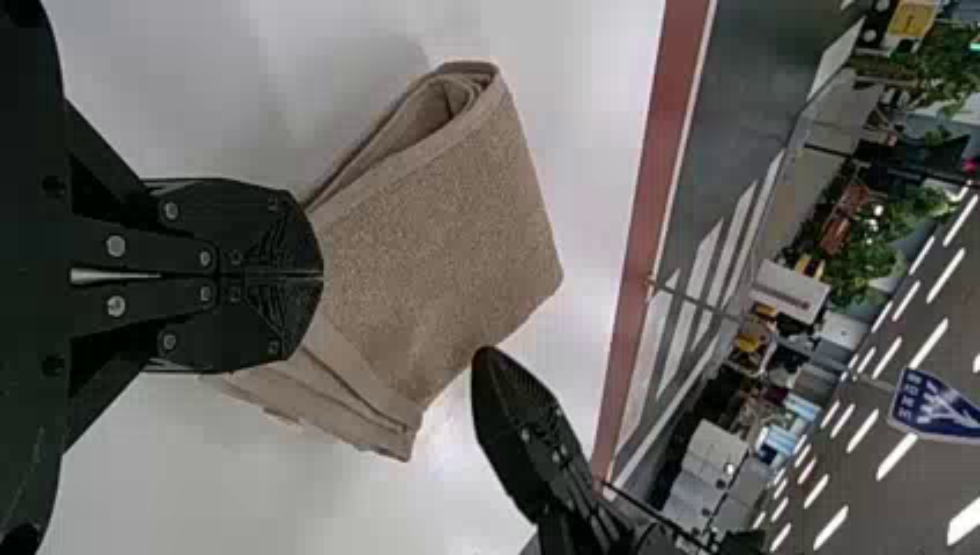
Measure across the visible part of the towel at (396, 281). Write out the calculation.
Physical size: about 19.5 cm
Edge pixels: (277, 417), (524, 135)
Apparent size = sqrt((524 - 277)^2 + (417 - 135)^2) = 375 px
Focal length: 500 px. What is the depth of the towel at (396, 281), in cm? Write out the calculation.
Depth = focal length * physical size / apparent size = 500 * 19.5 / 375 = 26.0 cm
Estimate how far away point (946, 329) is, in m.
6.741
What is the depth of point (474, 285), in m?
0.303
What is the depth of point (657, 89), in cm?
253.8
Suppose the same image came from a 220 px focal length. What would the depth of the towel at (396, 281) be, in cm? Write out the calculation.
Depth = focal length * physical size / apparent size = 220 * 19.5 / 375 = 11.4 cm
